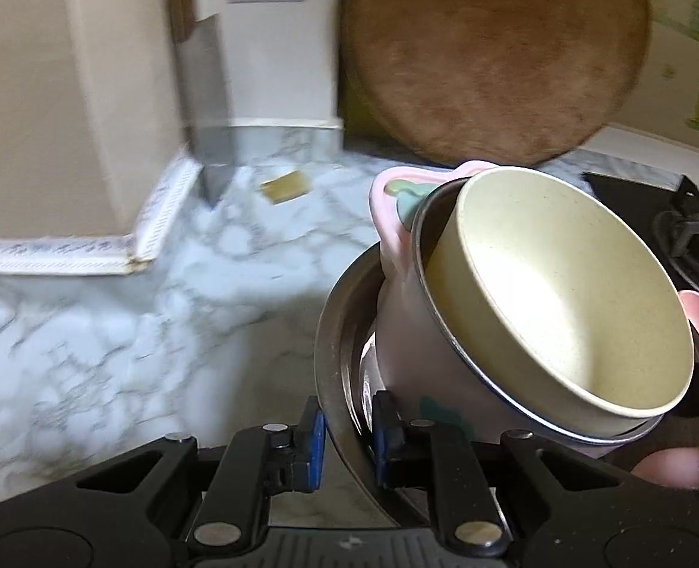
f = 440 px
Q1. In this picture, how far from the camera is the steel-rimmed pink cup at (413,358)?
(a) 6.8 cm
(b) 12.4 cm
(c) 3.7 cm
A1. (b) 12.4 cm

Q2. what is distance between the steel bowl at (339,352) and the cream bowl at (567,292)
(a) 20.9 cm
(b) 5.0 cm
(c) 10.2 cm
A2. (c) 10.2 cm

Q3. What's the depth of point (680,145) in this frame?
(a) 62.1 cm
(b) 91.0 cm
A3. (a) 62.1 cm

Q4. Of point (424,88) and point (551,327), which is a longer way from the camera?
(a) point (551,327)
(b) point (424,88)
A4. (b) point (424,88)

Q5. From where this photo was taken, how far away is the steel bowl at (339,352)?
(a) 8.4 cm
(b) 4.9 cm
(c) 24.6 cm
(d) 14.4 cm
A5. (d) 14.4 cm

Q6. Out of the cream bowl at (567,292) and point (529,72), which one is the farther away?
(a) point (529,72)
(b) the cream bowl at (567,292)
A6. (a) point (529,72)

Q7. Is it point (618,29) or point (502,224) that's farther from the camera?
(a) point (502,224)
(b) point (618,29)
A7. (b) point (618,29)

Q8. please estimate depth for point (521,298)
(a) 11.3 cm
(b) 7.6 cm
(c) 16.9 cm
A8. (c) 16.9 cm

